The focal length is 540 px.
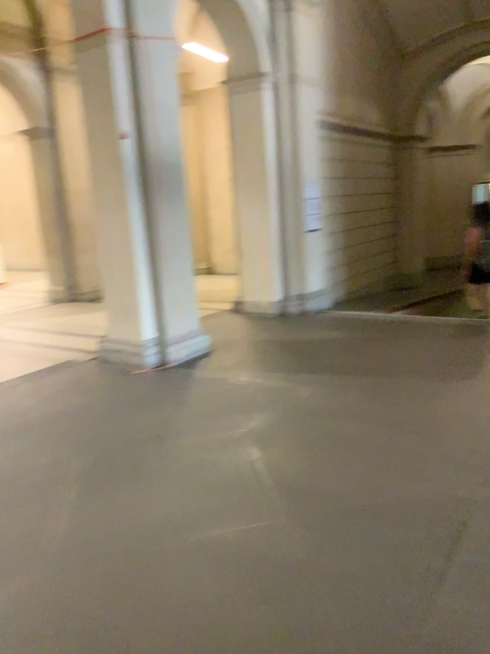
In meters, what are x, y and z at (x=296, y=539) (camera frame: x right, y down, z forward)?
(0.25, 1.04, 2.57)

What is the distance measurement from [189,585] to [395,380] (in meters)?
2.87

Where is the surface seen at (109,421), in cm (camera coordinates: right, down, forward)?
(-104, 79, 420)

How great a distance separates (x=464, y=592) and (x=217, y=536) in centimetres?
112

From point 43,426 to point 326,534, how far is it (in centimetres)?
254

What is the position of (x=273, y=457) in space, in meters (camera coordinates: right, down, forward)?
(0.18, 0.87, 3.43)

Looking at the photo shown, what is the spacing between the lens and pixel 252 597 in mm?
2207

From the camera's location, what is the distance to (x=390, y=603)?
213 cm

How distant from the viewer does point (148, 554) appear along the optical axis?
254cm

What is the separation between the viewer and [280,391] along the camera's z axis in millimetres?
4605

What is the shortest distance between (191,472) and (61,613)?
3.98 feet

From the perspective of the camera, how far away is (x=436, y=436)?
140 inches

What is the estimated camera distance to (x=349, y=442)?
3568 mm

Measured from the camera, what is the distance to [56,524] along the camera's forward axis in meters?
2.86

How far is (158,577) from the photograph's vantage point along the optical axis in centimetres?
237

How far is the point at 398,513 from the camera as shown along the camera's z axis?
8.91 ft
